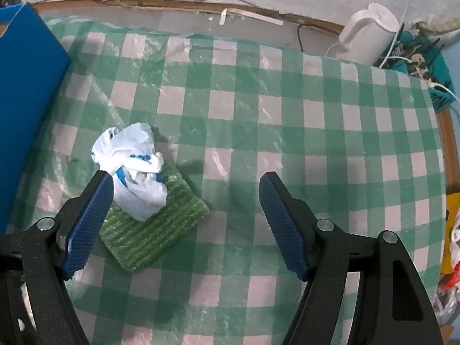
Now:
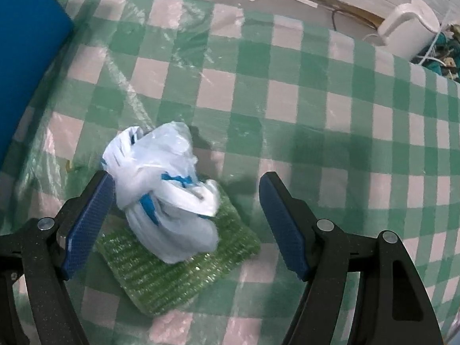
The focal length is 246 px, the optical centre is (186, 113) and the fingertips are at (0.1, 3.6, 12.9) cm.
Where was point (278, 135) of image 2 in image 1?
[220, 131]
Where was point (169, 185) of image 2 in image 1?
[135, 160]
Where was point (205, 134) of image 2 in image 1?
[163, 132]
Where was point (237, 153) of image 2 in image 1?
[187, 144]
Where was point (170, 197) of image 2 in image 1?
[134, 167]
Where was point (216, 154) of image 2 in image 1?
[172, 145]
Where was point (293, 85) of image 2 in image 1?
[230, 92]
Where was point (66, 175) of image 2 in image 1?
[65, 166]
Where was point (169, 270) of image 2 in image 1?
[140, 230]
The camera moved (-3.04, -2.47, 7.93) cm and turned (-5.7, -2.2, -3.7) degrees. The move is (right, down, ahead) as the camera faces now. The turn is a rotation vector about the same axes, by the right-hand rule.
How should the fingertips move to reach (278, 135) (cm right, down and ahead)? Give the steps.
Match in image 1: (220, 131)
Lens distortion: too large to triangulate
Estimated depth ≈ 19.7 cm
Right of the camera ≈ 7.8 cm
Down from the camera ≈ 1.9 cm
Offset = (right, down, depth) − fingertips = (7.8, 1.9, 19.7) − (0.1, 3.6, 12.9) = (7.7, -1.7, 6.8) cm
Between the fingers? no
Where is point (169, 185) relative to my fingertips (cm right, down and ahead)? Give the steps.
Match in image 1: (135, 160)
Lens distortion: small
Corrected for the turn = (135, 160) rotated by (5.7, 2.2, 3.7) degrees = (143, 132)
Disparity in y = 132 − 185 = -53 px
Pixels from centre = 132 − 113 = 19 px
Depth = (focal length × move down − pixels from centre × move ahead) ÷ disparity = (246 × (-2.47) − 19 × 7.93) ÷ (-53) = (-607.62 − 150.67) ÷ (-53) = -758.29 ÷ (-53) = 14.3 cm
Right of the camera = (x − centre x) × depth ÷ focal length = (169 − 186) × 14.3 ÷ 246 = -1.0 cm
Down from the camera = (y − centre y) × depth ÷ focal length = (185 − 113) × 14.3 ÷ 246 = 4.2 cm
Offset = (right, down, depth) − fingertips = (-1.0, 4.2, 14.3) − (0.1, 3.6, 12.9) = (-1.1, 0.6, 1.4) cm
Between the fingers? maybe
